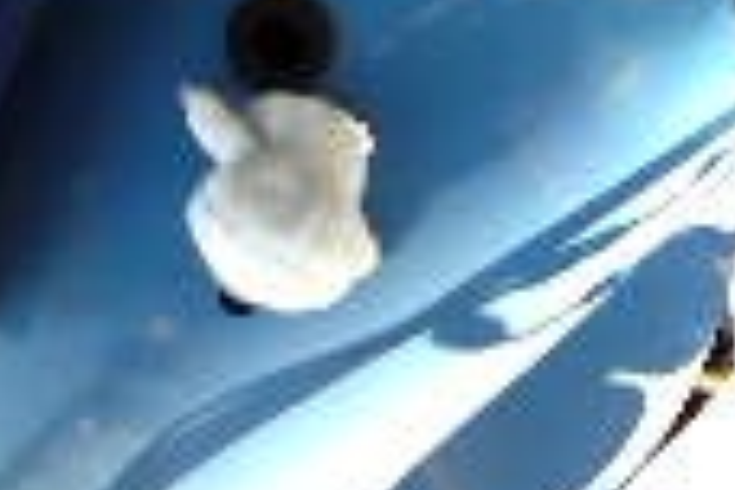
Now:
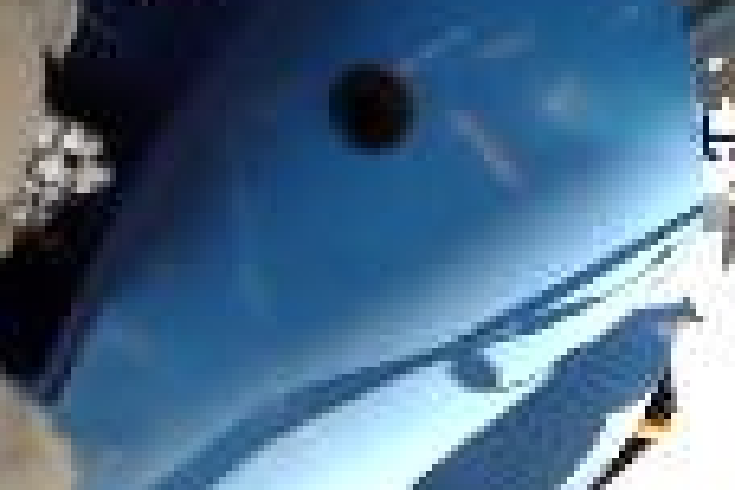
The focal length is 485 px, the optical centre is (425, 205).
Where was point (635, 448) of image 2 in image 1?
[693, 406]
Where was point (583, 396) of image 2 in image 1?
[616, 366]
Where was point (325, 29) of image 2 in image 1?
out of view
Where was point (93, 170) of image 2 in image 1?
out of view
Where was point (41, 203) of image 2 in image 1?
out of view
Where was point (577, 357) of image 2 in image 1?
[603, 320]
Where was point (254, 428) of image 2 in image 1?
[188, 441]
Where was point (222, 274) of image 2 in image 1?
[119, 262]
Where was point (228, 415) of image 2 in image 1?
[154, 428]
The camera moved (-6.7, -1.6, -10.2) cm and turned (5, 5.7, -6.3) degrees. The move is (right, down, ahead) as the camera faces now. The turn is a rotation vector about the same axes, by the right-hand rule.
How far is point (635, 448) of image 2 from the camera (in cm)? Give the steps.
Match in image 1: (693, 406)
Lens distortion: too large to triangulate
Depth ≈ 131.9 cm
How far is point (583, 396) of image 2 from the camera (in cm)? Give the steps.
Match in image 1: (616, 366)
Lens distortion: too large to triangulate
Depth ≈ 54.0 cm
